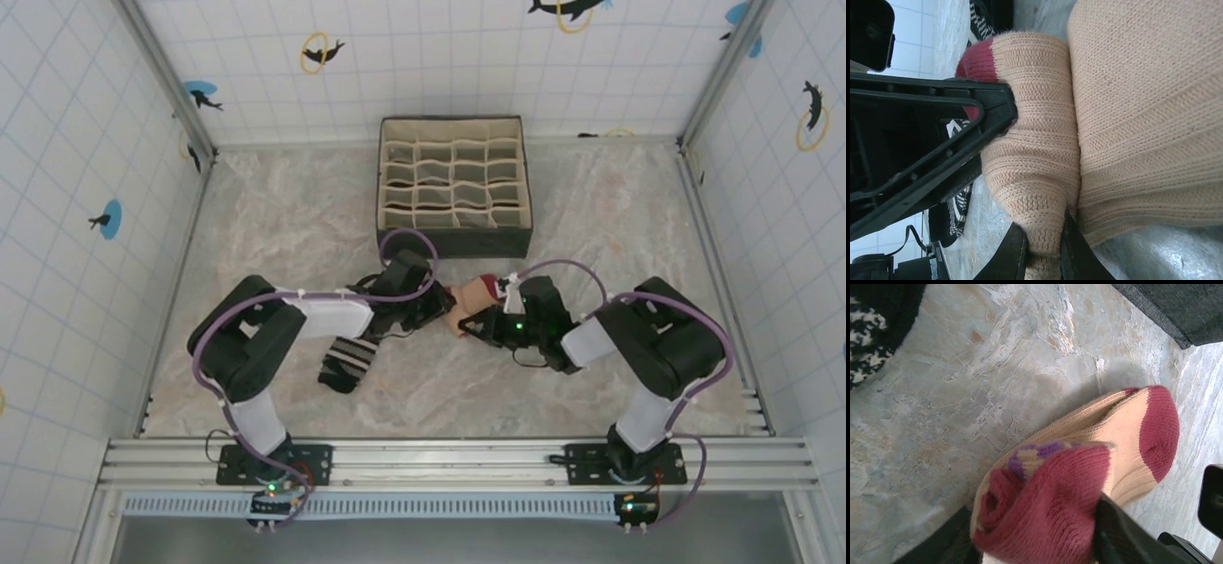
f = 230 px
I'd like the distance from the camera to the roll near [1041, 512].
The camera is 2.8 in from the roll near [1041, 512].
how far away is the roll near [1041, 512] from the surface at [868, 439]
I get 2.3 in.
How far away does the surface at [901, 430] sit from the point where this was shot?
It's about 3.0 in away.
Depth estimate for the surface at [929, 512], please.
Approximately 3.3 in.
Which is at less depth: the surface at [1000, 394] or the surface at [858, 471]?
The surface at [858, 471] is closest.
